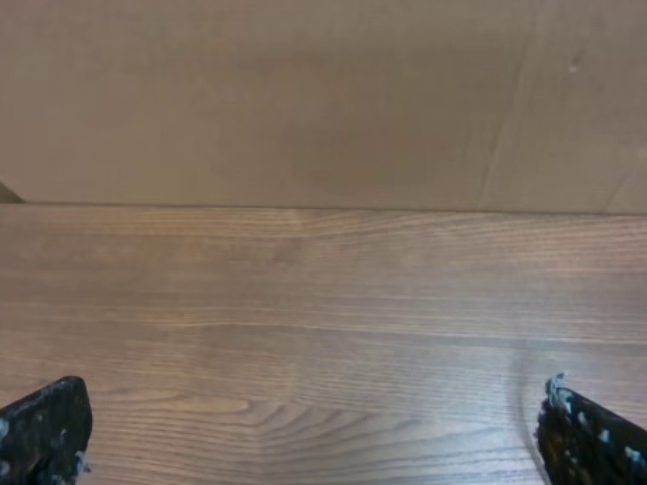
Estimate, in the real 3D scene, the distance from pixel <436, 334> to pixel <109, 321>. 41.0 centimeters
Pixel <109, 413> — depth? 53.3 centimeters
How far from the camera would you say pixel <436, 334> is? 52.1 centimeters
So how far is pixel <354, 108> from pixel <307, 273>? 21.9 centimeters
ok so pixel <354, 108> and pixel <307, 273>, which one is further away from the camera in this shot pixel <307, 273>
